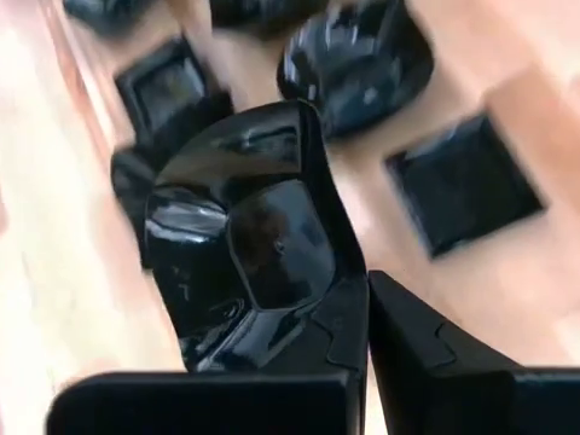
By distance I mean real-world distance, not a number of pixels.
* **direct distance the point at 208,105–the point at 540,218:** 0.211 meters
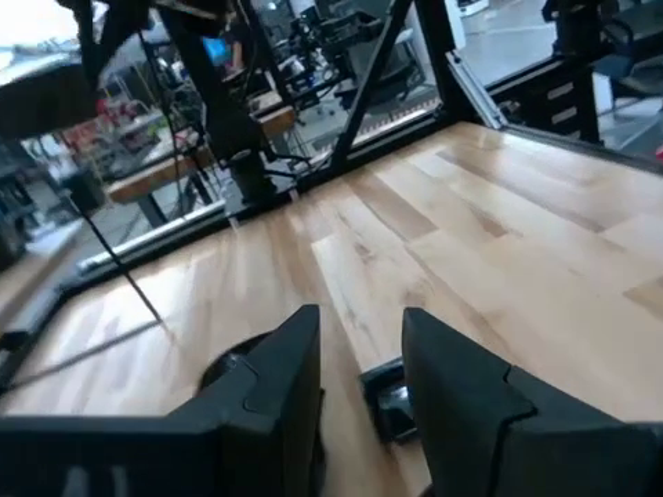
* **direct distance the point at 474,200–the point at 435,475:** 0.479 meters
